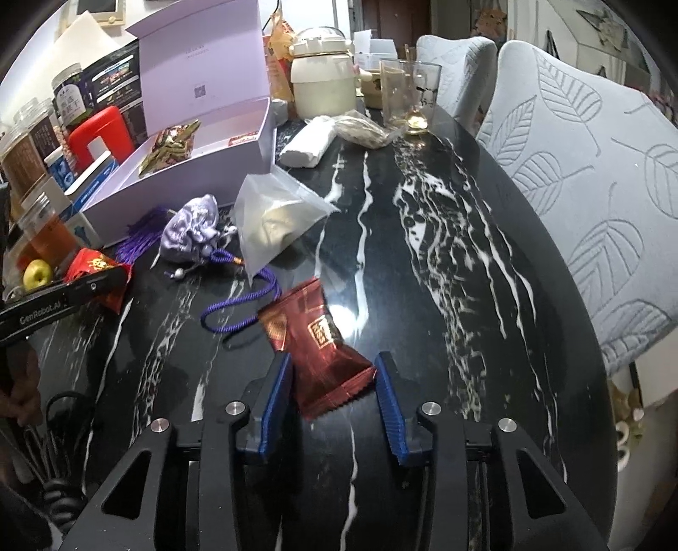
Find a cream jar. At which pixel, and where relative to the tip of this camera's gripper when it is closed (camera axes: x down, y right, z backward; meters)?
(322, 81), offset (-0.325, -0.016, -0.148)

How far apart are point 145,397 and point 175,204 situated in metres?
0.179

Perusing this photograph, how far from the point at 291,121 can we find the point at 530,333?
44.1 centimetres

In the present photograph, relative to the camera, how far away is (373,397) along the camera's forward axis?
119mm

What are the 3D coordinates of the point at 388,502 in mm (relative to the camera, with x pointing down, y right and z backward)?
(96, 25, -87)

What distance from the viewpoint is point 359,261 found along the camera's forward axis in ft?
0.565

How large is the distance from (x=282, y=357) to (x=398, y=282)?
0.087 m

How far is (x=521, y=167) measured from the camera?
0.266 m

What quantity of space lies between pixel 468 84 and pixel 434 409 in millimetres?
573

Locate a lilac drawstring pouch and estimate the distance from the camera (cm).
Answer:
(191,229), 15.8 cm

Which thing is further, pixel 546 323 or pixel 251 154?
pixel 251 154

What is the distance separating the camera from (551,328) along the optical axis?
128mm

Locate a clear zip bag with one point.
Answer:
(271, 221)

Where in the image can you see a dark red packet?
[318, 339]

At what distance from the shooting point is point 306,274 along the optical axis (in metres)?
0.169

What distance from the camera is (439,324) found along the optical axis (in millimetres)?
140

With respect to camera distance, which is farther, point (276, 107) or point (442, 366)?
point (276, 107)

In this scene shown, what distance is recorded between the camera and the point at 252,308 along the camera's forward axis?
156 mm

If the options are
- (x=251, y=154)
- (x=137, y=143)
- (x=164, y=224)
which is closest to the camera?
(x=251, y=154)

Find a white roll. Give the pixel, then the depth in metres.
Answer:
(305, 144), 0.254 metres

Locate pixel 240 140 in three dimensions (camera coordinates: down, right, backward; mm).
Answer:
(-219, -137, -323)

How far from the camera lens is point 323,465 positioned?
0.331 ft

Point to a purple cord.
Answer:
(242, 297)
